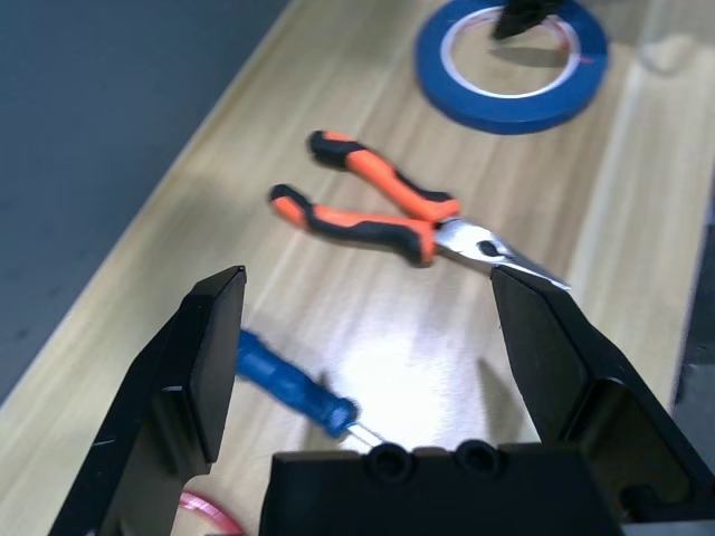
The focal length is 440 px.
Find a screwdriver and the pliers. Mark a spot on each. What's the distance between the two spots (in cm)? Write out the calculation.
Screwdriver: at (259, 365), depth ~ 19.8 cm
Pliers: at (436, 228), depth ~ 23.3 cm
Difference in the image plane ~ 10.7 cm
Depth difference = 23.3 - 19.8 = 3.5 cm
Total distance = sqrt(difference in the image plane**2 + depth difference**2) = sqrt(10.7**2 + 3.5**2) = 11.3 cm
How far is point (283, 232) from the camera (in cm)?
24.9
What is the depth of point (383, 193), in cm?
25.0
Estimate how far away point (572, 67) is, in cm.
26.2
